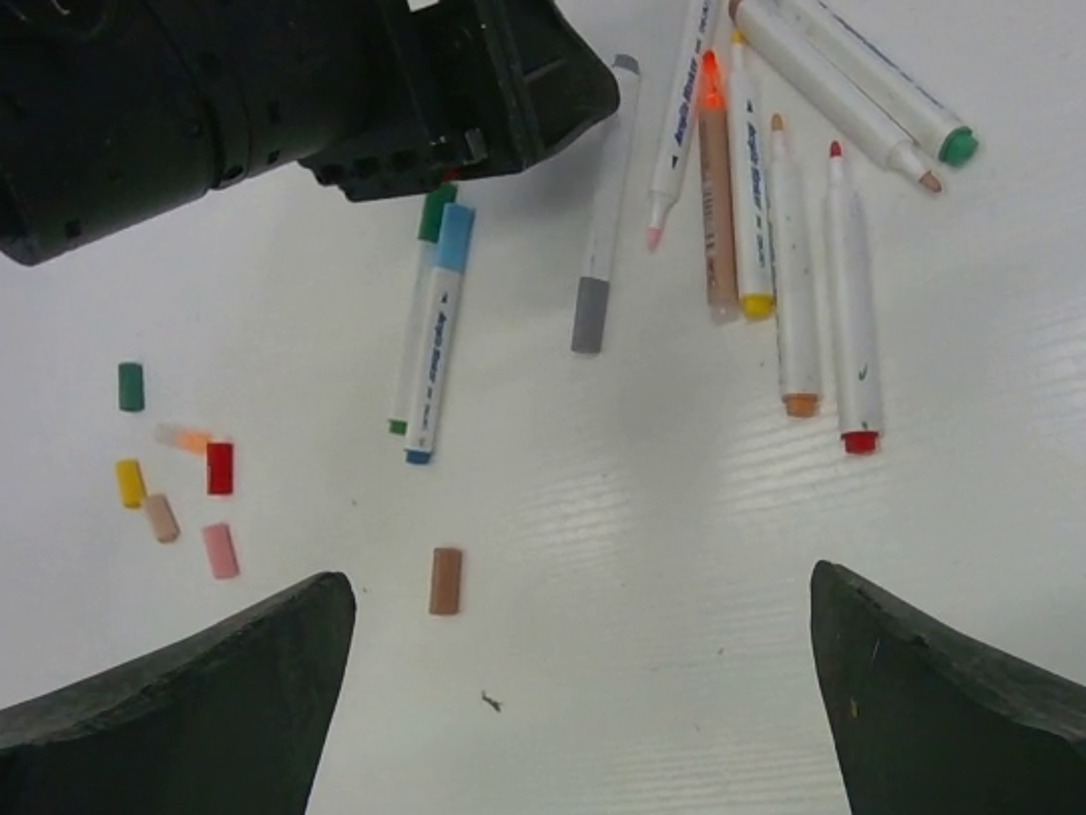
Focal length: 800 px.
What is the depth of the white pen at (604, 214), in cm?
33.5
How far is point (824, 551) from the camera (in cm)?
28.5
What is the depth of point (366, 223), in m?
0.405
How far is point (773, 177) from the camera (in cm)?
29.3
